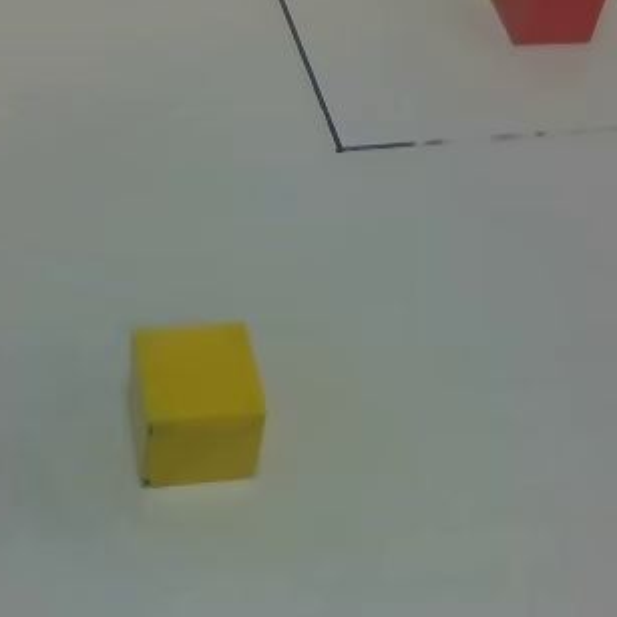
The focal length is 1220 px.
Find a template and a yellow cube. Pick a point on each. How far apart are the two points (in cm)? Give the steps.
Template: at (435, 85), depth ≈ 56.3 cm
Yellow cube: at (193, 400), depth ≈ 40.1 cm
Offset in the image plane ≈ 18.3 cm
Depth offset = 56.3 − 40.1 = 16.2 cm
Total distance = √(offset in the image plane² + depth offset²) = √(18.3² + 16.2²) = 24.4 cm
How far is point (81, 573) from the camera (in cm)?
40.4
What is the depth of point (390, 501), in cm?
42.7
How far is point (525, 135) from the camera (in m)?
0.546
